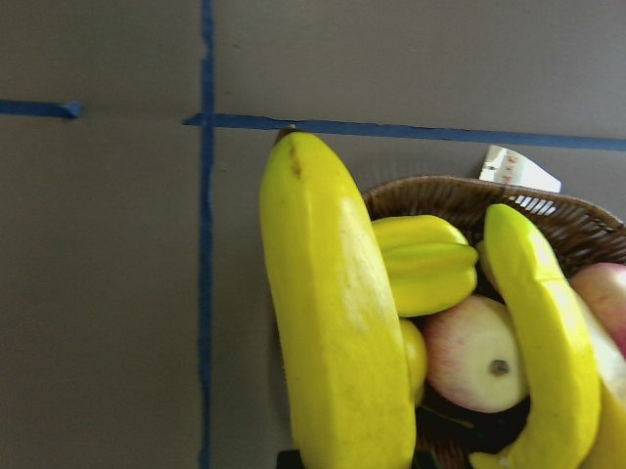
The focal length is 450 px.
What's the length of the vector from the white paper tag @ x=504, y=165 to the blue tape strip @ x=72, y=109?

33.7 centimetres

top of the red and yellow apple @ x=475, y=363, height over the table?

8.8 centimetres

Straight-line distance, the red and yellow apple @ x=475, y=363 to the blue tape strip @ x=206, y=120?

25.7 centimetres

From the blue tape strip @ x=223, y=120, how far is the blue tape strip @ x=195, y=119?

2.1 centimetres

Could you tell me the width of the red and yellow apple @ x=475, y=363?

6.1 centimetres

